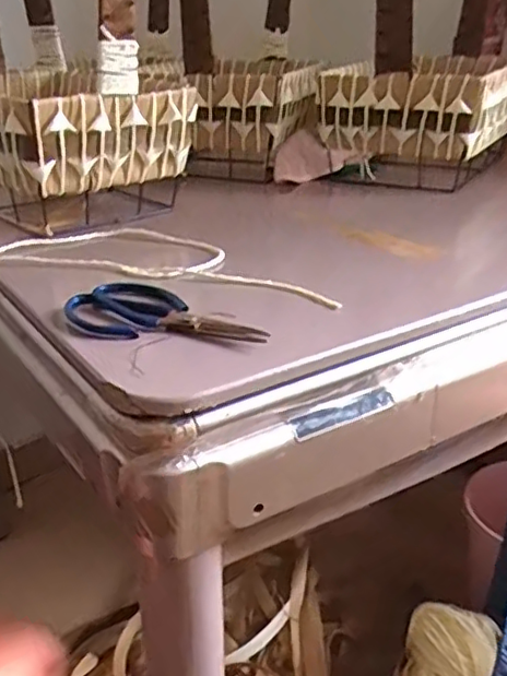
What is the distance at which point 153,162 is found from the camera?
0.798m

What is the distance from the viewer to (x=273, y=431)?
499 mm

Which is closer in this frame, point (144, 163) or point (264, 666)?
point (144, 163)

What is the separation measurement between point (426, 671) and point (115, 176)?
32.08 inches

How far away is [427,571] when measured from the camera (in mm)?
1333

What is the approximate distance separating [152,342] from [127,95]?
35.3 cm

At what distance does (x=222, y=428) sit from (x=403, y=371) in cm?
18.0

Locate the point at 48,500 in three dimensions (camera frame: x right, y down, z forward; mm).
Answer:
(-455, 362, 1476)

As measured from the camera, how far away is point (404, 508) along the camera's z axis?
1.401m

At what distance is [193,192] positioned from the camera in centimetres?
102.8

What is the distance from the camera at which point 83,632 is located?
1194mm

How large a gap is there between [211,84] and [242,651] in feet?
2.795

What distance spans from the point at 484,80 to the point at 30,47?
65.2 centimetres

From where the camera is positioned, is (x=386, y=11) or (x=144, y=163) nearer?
(x=144, y=163)

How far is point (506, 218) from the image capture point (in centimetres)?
107.8

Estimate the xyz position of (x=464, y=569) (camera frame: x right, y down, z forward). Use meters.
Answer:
(0.398, 0.438, 1.305)

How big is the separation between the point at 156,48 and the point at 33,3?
377 mm

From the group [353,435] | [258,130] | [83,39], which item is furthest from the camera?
[83,39]

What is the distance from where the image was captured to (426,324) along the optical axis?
573 millimetres

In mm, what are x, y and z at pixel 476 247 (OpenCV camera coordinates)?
(314, -128, 974)

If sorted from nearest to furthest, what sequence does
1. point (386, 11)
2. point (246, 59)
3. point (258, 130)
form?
point (386, 11), point (258, 130), point (246, 59)

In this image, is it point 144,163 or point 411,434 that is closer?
point 411,434

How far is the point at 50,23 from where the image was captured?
38.65 inches
